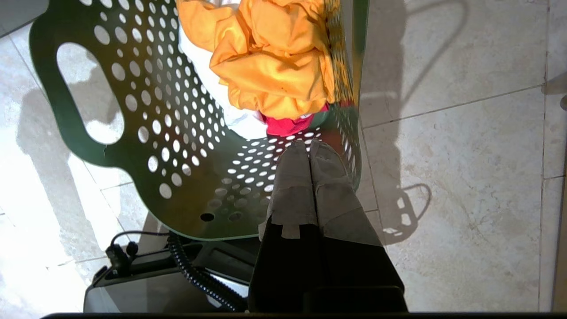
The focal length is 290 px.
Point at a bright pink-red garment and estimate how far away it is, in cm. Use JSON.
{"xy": [284, 127], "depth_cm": 57.6}
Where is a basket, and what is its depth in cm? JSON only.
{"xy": [201, 171], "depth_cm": 46.9}
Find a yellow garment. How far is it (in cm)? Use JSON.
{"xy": [264, 39], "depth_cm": 40.3}
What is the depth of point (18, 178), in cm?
76.8
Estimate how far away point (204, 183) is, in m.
0.456
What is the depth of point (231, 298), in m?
0.467
